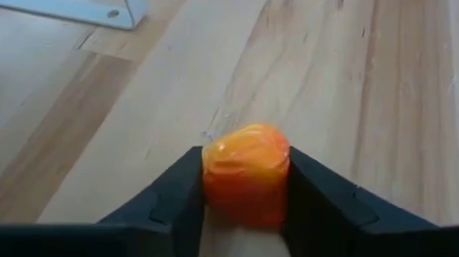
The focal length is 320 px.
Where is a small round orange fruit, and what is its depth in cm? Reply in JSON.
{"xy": [245, 156], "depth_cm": 8.3}
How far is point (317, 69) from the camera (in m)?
0.137
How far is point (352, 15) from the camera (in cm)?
15.6
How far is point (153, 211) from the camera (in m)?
0.062
